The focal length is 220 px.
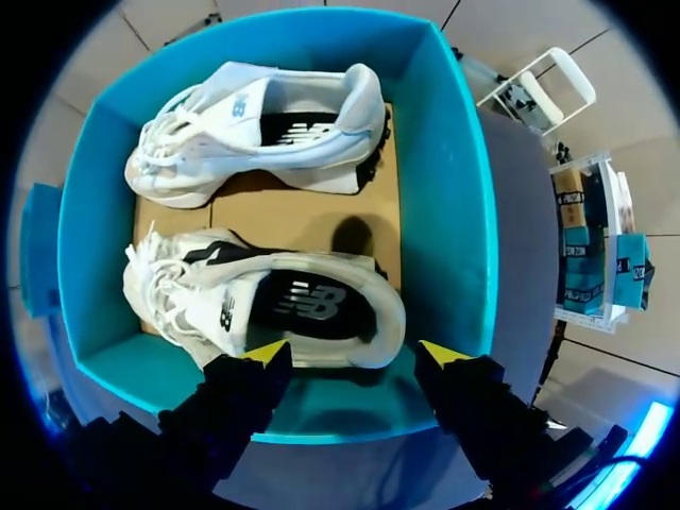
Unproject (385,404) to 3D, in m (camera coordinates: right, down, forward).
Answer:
(0.019, 0.091, 0.121)

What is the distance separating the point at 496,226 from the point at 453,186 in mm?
42

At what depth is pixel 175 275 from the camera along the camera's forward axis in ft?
0.42

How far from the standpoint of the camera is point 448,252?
0.457 ft

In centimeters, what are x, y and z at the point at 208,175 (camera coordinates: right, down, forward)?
(-12.1, -7.1, 14.7)

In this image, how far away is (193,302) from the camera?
0.12 meters

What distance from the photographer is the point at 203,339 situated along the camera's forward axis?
0.12 m

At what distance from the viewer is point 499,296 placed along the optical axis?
0.26 metres

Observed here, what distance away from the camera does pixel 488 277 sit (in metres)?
0.10

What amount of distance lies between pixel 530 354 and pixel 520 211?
0.800 ft

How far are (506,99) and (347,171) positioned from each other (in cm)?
186.9

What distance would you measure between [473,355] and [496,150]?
0.30 metres

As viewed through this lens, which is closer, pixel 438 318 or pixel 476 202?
pixel 476 202

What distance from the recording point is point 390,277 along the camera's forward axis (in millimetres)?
232

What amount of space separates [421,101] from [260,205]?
7.29 inches

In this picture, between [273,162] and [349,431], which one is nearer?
[349,431]

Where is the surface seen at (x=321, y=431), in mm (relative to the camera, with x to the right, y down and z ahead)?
(-18, 93, 96)

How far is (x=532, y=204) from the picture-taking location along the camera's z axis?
266 mm

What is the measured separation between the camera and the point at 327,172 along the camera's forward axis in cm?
18.0

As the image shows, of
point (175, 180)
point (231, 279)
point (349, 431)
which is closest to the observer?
point (349, 431)

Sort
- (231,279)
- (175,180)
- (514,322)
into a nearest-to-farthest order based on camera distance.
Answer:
(231,279), (175,180), (514,322)

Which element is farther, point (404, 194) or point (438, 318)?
point (404, 194)

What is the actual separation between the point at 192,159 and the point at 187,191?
7.5 centimetres
